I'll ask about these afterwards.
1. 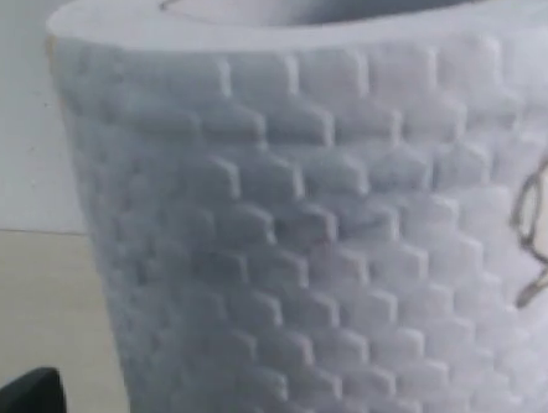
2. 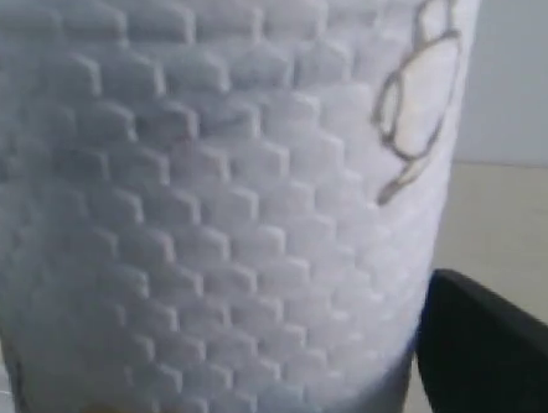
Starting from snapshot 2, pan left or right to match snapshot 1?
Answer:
left
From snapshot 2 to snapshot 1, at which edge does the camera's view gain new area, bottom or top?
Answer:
top
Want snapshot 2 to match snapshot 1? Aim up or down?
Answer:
up
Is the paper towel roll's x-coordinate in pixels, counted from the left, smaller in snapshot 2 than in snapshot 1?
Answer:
yes
